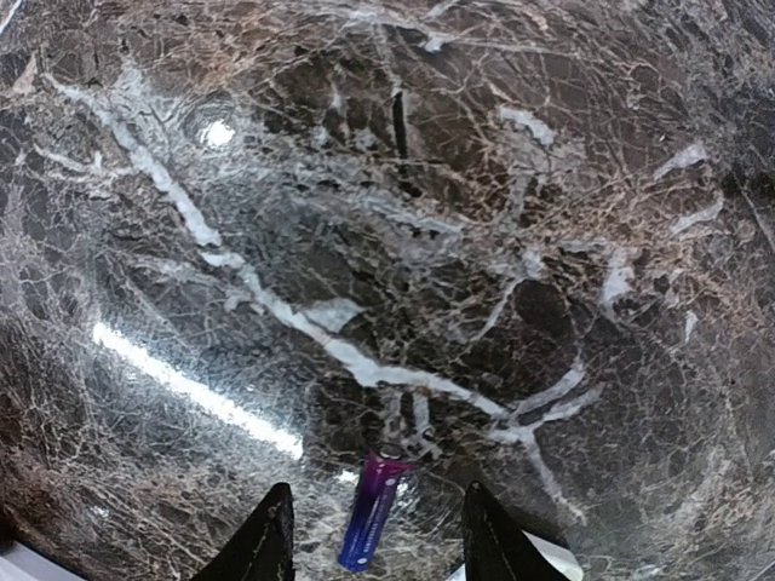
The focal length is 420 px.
(1) How far off is the blue battery from whoever took this picture?
Solution: 10.5 cm
(2) Lining up with the blue battery — what's the left/right and up/down move for the gripper?
Solution: left: 0.2 cm; down: 1.3 cm
